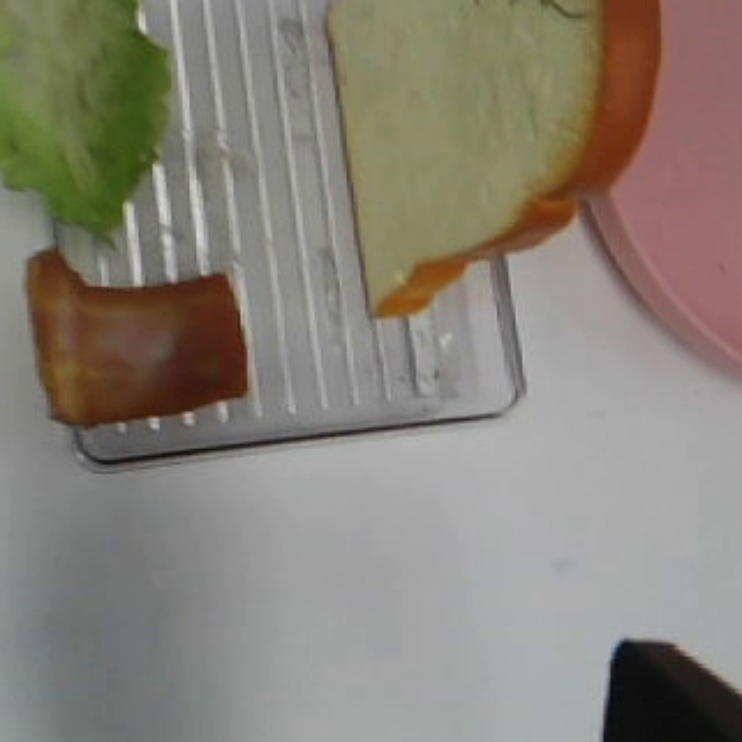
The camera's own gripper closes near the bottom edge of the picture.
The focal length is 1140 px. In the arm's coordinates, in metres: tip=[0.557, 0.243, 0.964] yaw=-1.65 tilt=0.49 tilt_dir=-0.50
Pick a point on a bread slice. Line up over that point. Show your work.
Bread slice: pixel (493, 45)
Spot straight below the gripper: (107, 589)
Offset right in the image ≈ 0.089 m
Offset up in the image ≈ 0.144 m
Image right, in the arm's axes = (cos(yaw), sin(yaw)) = (cos(-1.65), sin(-1.65)) = (-0.079, -0.997)
Image up, in the arm's axes = (-sin(yaw), cos(yaw)) = (0.997, -0.079)
Move = offset right × image right + offset up × image up = 0.089 × (-0.079, -0.997) + 0.144 × (0.997, -0.079) = (0.137, -0.100) m
Target = tip + move = (0.557, 0.243) + (0.137, -0.100) = (0.694, 0.143) m
Distance to move = √(0.137² + (-0.100)²) = 0.170 m
Lined up before the move (within 0.02 m)? 0.170 ≥ 0.02, so no
